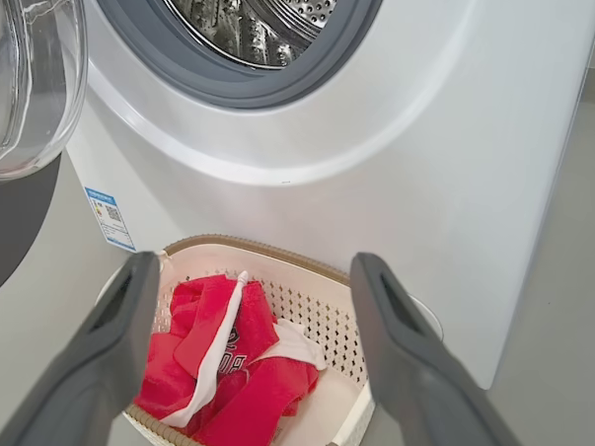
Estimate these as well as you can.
* **depth at the surface at (x=521, y=255):** 0.426 m
* **camera depth of the surface at (x=109, y=334):** 0.080 m
* **farther object (the surface at (x=452, y=158) | the surface at (x=214, y=222)):** The surface at (x=214, y=222)
* **viewer distance to the surface at (x=448, y=125):** 0.389 m
* **the surface at (x=457, y=78) camera distance:** 0.363 m
* **the surface at (x=447, y=3) depth from viewpoint:** 0.356 m
